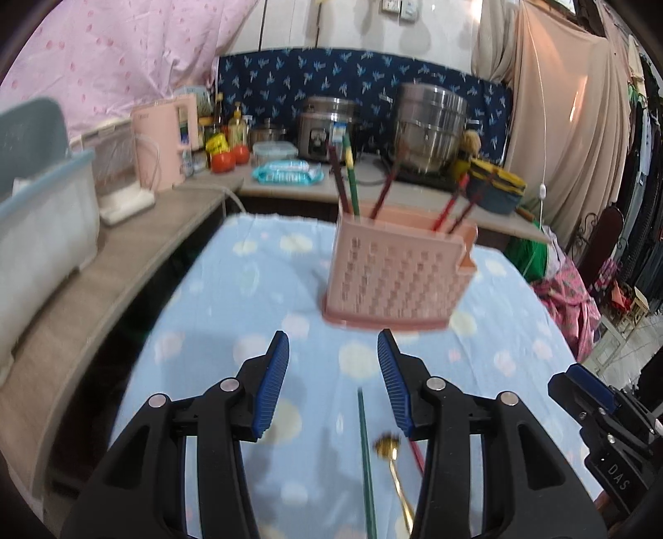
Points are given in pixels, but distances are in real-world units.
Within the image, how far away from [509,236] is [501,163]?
1.435ft

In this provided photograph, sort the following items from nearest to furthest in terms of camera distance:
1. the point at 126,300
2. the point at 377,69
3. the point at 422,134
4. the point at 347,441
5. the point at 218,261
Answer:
the point at 347,441 < the point at 126,300 < the point at 218,261 < the point at 422,134 < the point at 377,69

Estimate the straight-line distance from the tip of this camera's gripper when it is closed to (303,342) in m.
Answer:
0.175

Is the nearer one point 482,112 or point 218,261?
point 218,261

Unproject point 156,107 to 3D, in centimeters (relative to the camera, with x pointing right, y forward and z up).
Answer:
(-42.6, 41.0, 39.1)

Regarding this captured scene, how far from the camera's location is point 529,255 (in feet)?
2.640

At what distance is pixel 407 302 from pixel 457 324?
11.6 centimetres

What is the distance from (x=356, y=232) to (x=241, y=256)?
23.7cm

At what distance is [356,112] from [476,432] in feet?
3.326

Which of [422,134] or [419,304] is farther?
[422,134]

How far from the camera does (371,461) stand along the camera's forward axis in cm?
18.8

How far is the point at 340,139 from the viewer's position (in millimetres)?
832

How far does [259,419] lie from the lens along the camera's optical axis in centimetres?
6.6

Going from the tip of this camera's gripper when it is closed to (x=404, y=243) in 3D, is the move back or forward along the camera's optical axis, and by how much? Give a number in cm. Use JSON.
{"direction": "forward", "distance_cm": 12.3}

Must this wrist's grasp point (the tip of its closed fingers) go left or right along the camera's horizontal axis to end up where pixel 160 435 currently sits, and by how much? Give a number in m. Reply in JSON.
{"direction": "left", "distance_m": 0.047}

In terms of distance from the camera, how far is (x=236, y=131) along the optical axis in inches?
35.23

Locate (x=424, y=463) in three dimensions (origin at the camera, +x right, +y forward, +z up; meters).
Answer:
(0.090, 0.185, -0.191)

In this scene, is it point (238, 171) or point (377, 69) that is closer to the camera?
point (238, 171)

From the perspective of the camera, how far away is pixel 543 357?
0.964 ft

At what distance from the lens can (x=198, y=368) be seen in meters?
0.241

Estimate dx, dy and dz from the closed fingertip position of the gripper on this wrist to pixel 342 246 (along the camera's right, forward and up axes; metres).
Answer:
(0.011, 0.134, 0.058)

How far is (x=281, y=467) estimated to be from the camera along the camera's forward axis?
0.176 m

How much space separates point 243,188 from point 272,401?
0.662 meters

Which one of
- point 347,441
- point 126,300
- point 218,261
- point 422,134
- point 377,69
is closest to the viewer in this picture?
point 347,441

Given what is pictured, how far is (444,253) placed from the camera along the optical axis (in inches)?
10.26

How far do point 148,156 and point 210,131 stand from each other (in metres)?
0.449

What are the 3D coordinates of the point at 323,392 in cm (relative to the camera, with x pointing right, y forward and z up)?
(-1.0, 24.6, -12.9)
